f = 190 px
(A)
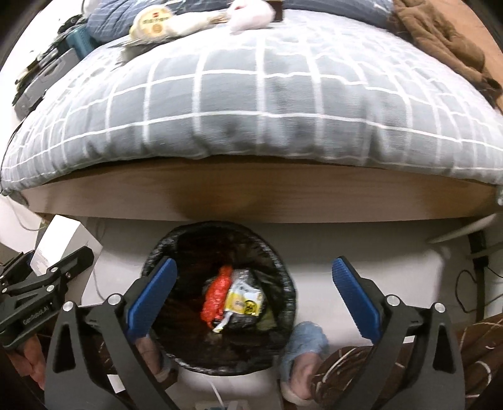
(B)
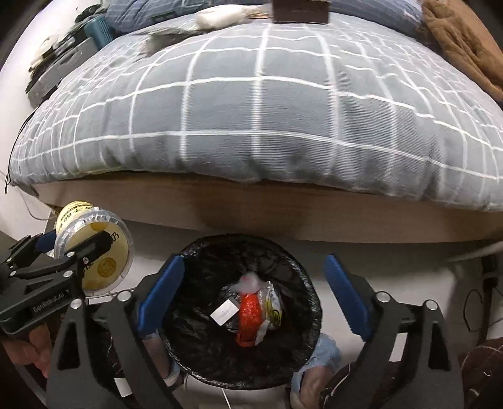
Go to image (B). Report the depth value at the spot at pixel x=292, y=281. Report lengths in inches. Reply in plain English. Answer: 12.8 inches.
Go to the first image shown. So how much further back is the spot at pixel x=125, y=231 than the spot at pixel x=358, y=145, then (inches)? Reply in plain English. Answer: 18.6 inches more distance.
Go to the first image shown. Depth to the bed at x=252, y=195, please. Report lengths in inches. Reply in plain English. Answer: Roughly 10.2 inches.
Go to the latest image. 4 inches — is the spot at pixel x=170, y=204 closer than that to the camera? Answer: no
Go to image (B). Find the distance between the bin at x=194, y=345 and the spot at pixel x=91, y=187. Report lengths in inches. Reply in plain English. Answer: Close to 13.6 inches.
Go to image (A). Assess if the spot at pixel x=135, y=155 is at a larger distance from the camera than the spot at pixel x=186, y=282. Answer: no
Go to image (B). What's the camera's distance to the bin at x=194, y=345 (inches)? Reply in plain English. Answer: The bin at x=194, y=345 sits about 11.7 inches away.
